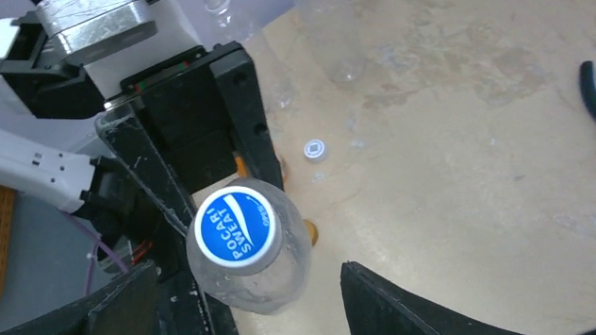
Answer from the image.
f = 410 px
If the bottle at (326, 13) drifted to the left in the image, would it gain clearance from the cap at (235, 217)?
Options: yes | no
no
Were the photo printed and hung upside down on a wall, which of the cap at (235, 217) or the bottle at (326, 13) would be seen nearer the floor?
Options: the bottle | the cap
the bottle
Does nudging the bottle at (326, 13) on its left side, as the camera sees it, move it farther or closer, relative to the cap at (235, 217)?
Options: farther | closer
farther
